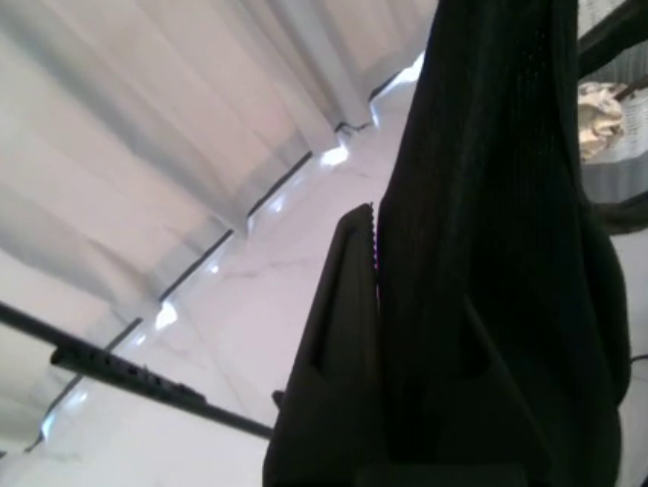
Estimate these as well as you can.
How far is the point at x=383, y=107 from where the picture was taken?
Maybe 1.682 m.
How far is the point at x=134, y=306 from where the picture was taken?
Maybe 1.589 m.
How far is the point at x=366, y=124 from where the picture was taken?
Maybe 1.654 m.
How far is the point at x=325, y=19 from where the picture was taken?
Maybe 1.417 m.
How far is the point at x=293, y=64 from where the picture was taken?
Maybe 1.452 m.
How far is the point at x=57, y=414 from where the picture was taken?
Maybe 1.624 m.
